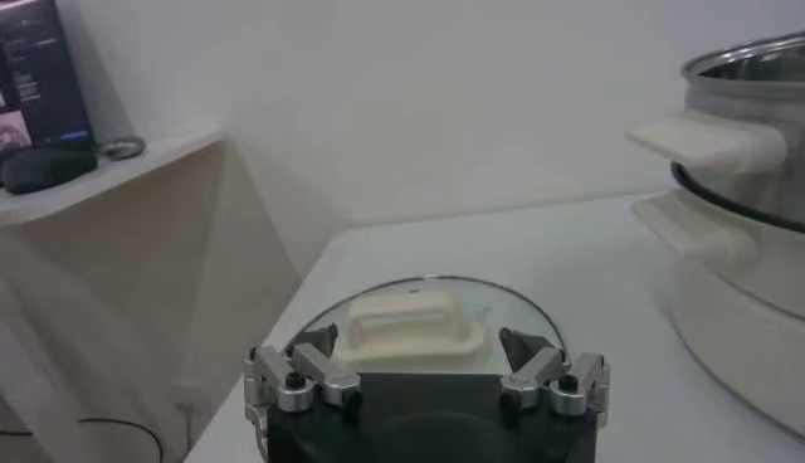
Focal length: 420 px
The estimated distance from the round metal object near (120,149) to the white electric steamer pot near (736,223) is sixty-eight centimetres.
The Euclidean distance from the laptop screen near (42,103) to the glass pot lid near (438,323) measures seventy-six centimetres.
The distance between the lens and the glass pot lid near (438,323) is thirty-six centimetres.
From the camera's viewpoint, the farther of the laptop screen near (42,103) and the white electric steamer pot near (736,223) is the laptop screen.
